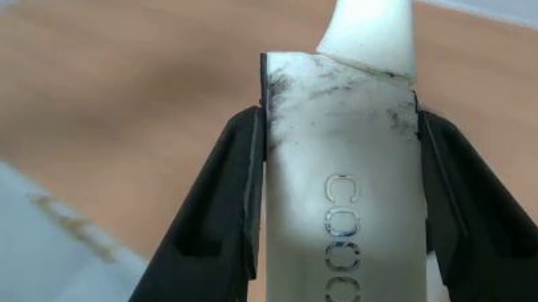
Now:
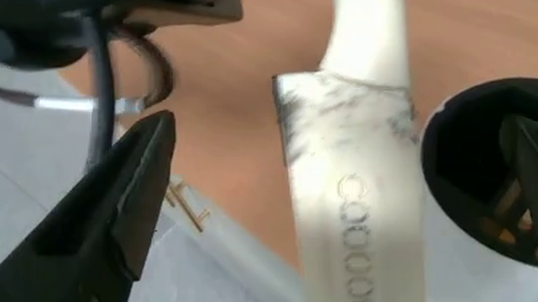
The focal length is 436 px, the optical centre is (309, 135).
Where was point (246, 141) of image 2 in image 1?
[146, 169]
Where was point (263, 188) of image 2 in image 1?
[164, 214]
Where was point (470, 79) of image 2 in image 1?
hidden
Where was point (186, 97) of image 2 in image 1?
[84, 130]
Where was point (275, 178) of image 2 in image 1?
[175, 204]
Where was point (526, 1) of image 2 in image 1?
hidden
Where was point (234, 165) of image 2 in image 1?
[134, 195]
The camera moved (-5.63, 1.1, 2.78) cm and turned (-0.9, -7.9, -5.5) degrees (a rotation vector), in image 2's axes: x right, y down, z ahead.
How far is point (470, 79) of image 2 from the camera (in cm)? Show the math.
Same point in image 1: hidden, so can't triangulate
Depth ≈ 58.1 cm
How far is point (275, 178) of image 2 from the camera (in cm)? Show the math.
Same point in image 1: (175, 204)
Lens distortion: small
Without the rotation = (175, 204) rotated by (0.9, 7.9, 5.5) degrees = (233, 185)
Parallax in x = 233 - 275 = -42 px
Pixels from centre = 233 - 309 = -76 px
Depth = (focal length * move right - pixels from centre * move ahead) / parallax = (436 * (-5.63) - (-76) * 2.78) / (-42) = (-2454.68 - (-211.28)) / (-42) = -2243.4 / (-42) = 53.4 cm
